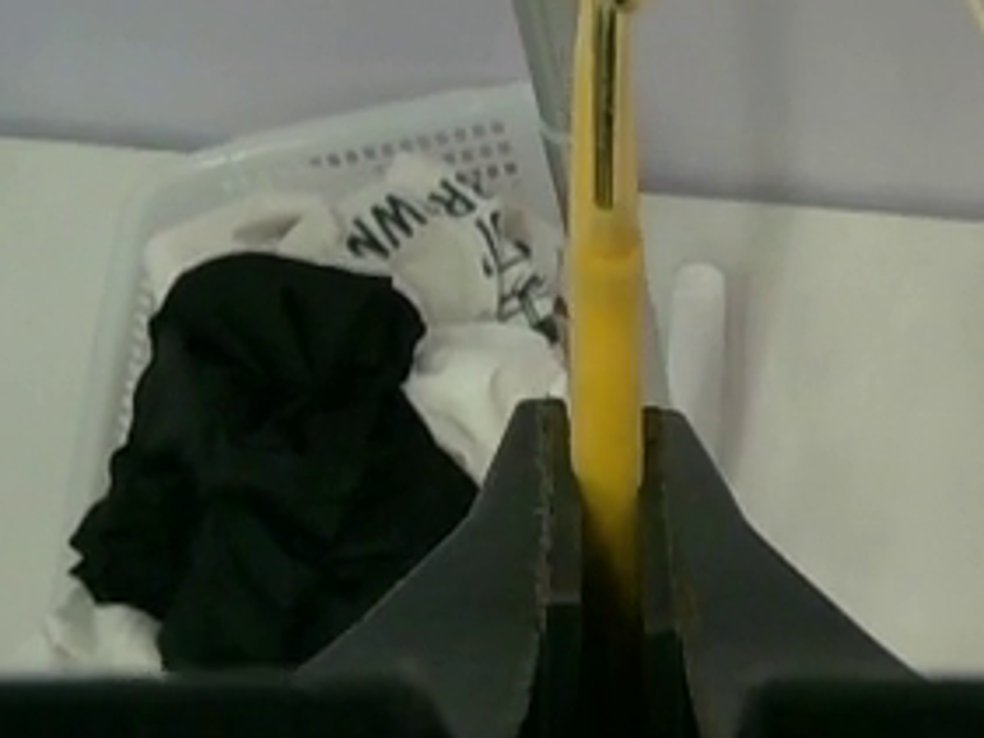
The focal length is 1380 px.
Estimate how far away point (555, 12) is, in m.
0.331
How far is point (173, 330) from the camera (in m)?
0.609
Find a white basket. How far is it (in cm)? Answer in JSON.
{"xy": [481, 131], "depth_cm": 74.6}
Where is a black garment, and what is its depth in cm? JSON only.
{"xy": [285, 484], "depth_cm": 53.5}
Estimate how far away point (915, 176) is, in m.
0.747
